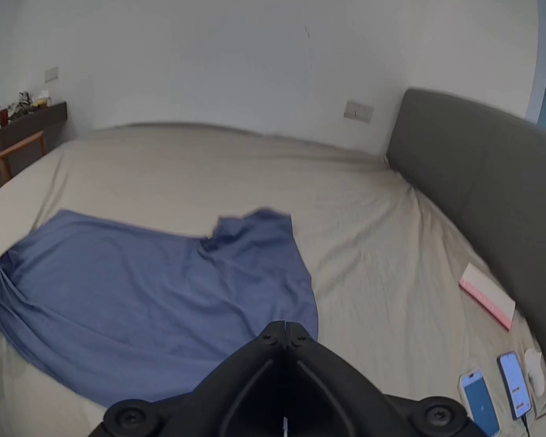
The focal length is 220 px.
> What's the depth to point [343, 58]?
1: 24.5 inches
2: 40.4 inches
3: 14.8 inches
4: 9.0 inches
2
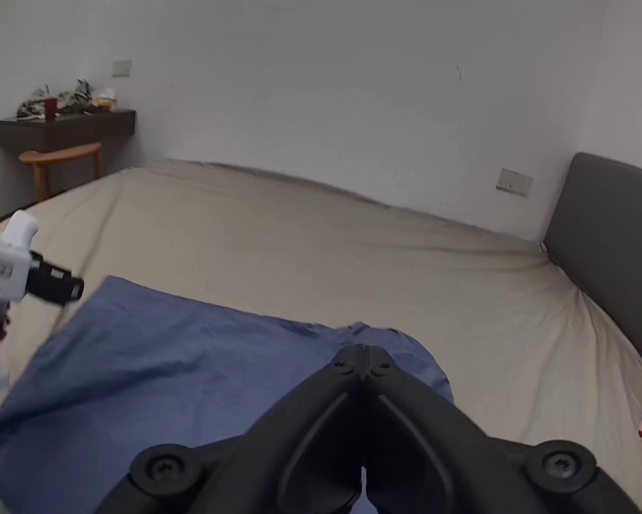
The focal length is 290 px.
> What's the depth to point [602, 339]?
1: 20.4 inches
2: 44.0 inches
1
